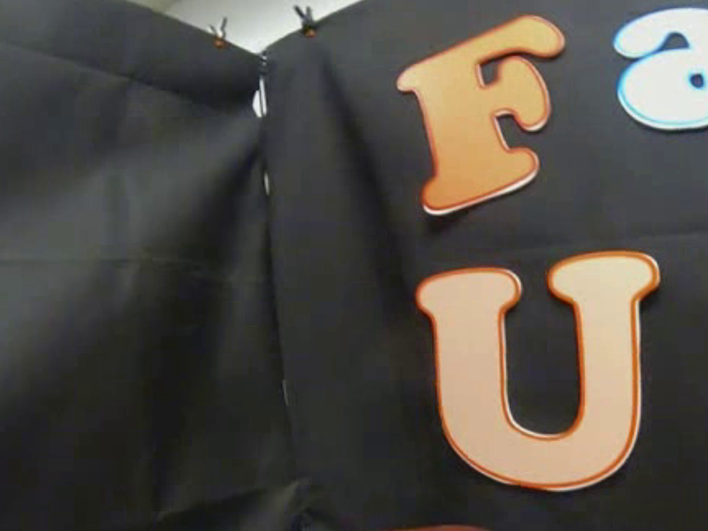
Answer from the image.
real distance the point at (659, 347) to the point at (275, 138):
88.4 centimeters
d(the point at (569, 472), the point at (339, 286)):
52.3 centimeters
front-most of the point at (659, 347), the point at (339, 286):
the point at (659, 347)
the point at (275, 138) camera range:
111.0 centimeters
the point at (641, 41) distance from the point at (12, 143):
91.7 centimeters
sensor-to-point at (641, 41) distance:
59.6 centimeters
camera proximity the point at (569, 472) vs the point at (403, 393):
the point at (569, 472)
